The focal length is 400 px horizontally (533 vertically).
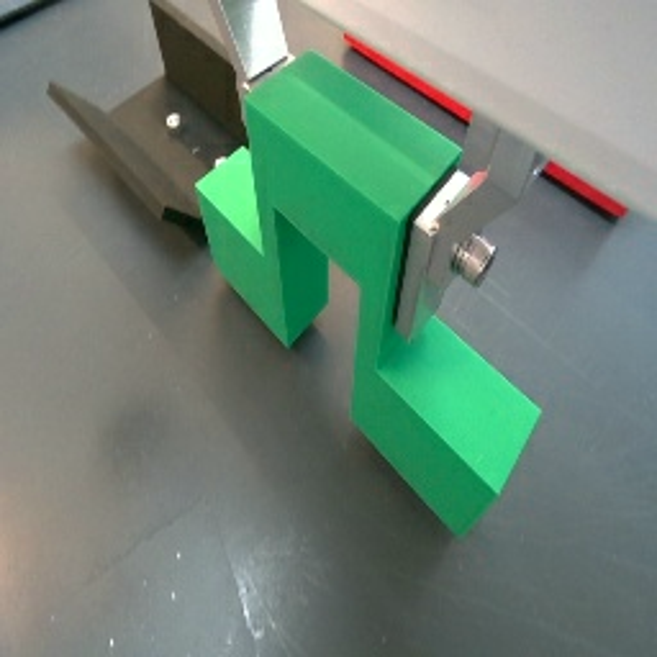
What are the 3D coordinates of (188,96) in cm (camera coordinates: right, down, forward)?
(-9.7, -12.8, 29.3)

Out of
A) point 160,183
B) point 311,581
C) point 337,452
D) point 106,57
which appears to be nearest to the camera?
point 311,581

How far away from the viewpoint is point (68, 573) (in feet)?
0.56

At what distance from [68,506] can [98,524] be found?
17mm

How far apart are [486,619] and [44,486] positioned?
0.20 m

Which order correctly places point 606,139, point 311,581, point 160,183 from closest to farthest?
point 606,139 < point 311,581 < point 160,183

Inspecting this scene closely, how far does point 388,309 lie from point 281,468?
0.303 ft

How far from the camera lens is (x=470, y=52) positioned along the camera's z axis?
70 mm

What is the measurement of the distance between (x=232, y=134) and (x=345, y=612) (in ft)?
0.75

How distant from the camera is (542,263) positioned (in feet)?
0.80

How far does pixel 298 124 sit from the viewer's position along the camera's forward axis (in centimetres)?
12.1

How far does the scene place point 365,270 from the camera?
12.3 cm

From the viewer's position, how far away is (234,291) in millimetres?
231

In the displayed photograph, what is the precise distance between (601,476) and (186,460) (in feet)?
0.66

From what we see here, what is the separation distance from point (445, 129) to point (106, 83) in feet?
0.86

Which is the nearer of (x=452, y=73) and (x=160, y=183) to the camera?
(x=452, y=73)

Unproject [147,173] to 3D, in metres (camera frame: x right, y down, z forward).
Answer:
(-0.102, -0.068, 0.233)

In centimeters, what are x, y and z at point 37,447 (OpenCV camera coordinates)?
(-13.7, 4.3, 19.2)

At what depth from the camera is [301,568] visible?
0.565 feet

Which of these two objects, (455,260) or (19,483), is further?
(19,483)

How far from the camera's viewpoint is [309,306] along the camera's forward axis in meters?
0.20

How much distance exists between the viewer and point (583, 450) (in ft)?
0.64

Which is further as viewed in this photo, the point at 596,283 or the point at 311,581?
the point at 596,283
